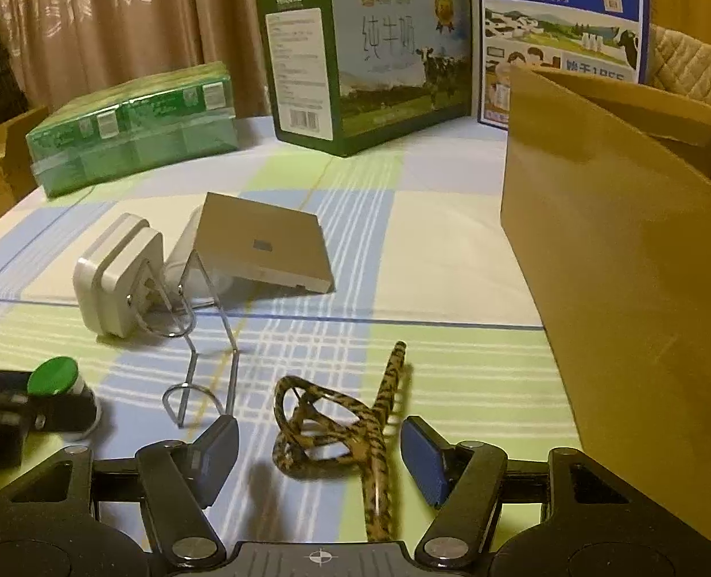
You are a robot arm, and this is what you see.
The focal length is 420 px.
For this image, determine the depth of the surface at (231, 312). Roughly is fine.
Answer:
It's about 25 cm away.
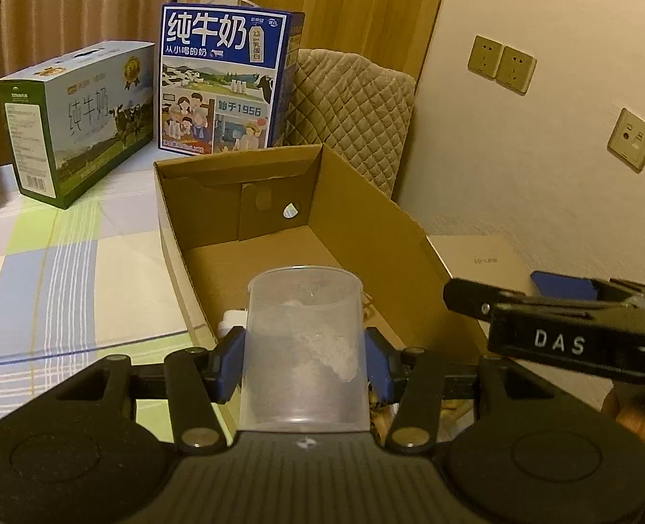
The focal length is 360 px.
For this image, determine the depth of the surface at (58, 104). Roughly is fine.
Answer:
It's about 35 cm away.
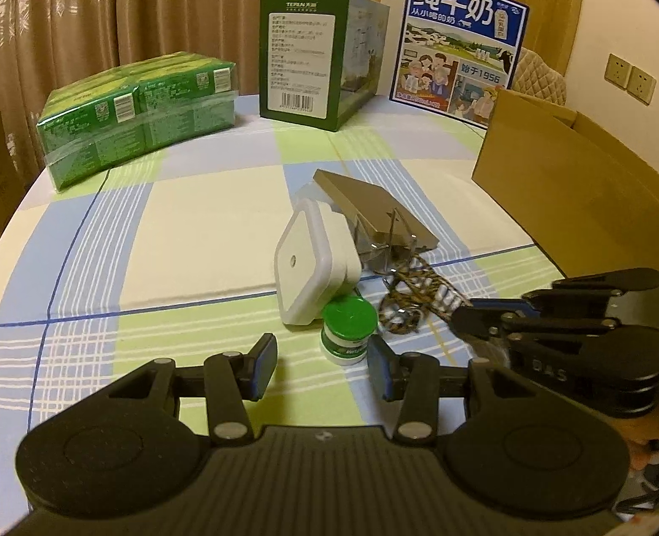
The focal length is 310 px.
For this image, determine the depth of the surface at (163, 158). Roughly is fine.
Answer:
It's about 33 cm away.
